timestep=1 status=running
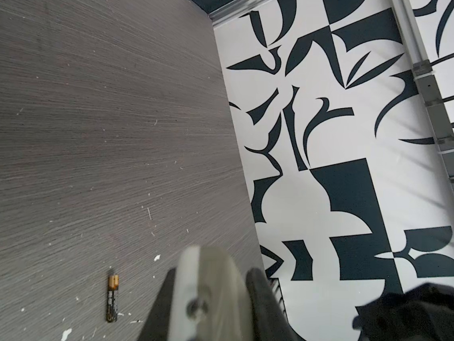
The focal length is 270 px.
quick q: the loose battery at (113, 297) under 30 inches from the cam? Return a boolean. True
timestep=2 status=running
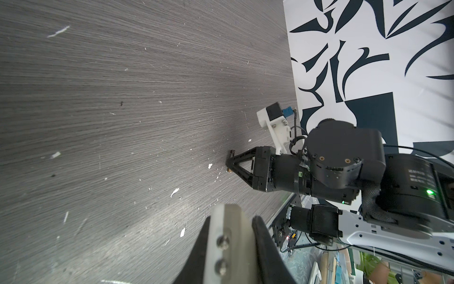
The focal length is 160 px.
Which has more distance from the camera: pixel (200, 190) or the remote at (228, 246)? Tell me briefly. Probably pixel (200, 190).
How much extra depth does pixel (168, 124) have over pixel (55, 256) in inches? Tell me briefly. Something like 3.6 inches.
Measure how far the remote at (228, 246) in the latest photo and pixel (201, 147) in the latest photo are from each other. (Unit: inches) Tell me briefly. About 8.9 inches.
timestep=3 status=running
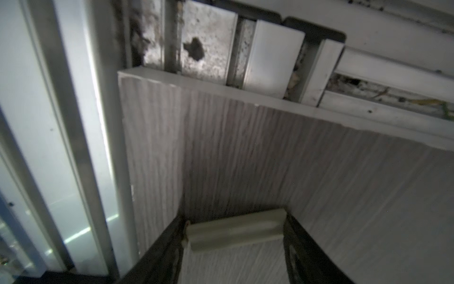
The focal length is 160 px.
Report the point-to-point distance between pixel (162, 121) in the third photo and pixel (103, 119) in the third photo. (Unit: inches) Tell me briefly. roughly 0.9 inches
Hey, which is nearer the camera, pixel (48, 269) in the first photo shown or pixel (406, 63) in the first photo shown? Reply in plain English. Pixel (48, 269) in the first photo shown, by the look of it.
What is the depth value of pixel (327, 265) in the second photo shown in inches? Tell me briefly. 25.5 inches, roughly.
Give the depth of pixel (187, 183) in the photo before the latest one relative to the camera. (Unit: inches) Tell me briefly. About 10.1 inches.
